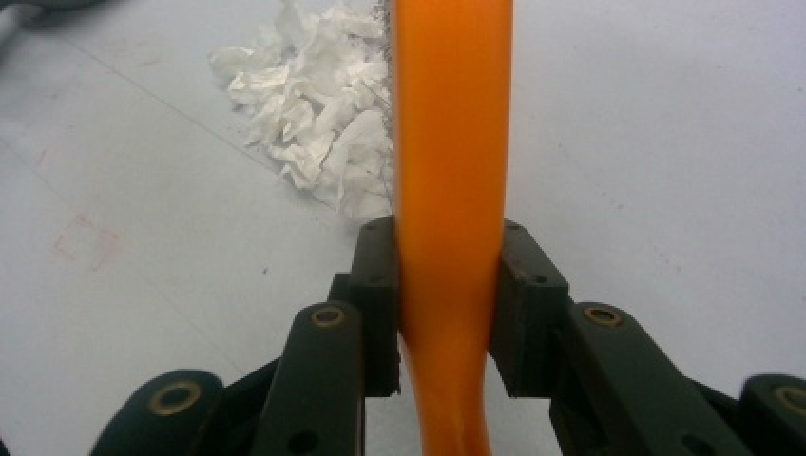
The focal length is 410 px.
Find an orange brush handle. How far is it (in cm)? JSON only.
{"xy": [451, 52], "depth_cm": 7.5}
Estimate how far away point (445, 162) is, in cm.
8.0
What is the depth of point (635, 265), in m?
0.177
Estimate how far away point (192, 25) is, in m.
0.311
